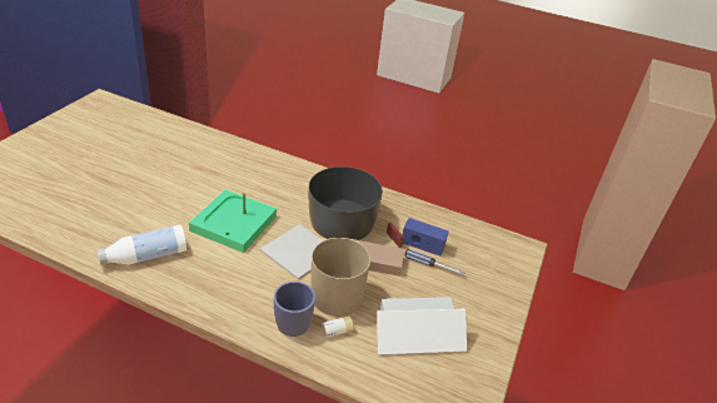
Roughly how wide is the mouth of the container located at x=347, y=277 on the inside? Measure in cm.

10.2cm

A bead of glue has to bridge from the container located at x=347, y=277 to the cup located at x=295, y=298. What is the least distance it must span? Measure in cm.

1.6cm

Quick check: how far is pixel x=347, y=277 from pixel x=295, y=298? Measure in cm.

12.6cm

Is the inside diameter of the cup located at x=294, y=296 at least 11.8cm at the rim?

No

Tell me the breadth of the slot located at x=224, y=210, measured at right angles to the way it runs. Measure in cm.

4.4cm

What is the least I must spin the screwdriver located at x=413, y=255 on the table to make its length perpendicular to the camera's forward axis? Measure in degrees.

23°

